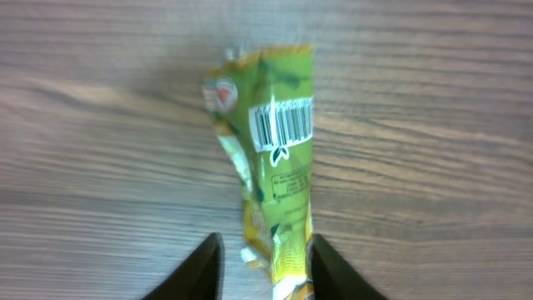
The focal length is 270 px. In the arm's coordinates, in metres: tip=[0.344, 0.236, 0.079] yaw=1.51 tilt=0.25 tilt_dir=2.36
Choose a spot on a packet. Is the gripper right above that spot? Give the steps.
Packet: pixel (258, 90)
Going straight down, the gripper lands at: (255, 217)
Offset right in the picture ≈ 0.001 m
Offset up in the picture ≈ 0.053 m
Picture right, in the arm's axes = (cos(yaw), sin(yaw)) = (cos(1.51), sin(1.51)) = (0.061, 0.998)
Picture up, in the arm's axes = (-sin(yaw), cos(yaw)) = (-0.998, 0.061)
Move = offset right × picture right + offset up × picture up = 0.001 × (0.061, 0.998) + 0.053 × (-0.998, 0.061) = (-0.053, 0.004) m
New position = tip + move = (0.344, 0.236) + (-0.053, 0.004) = (0.291, 0.240) m
Distance to move = √((-0.053)² + 0.004²) = 0.053 m
Lined up (within 0.02 m)? 0.053 ≥ 0.02, so no
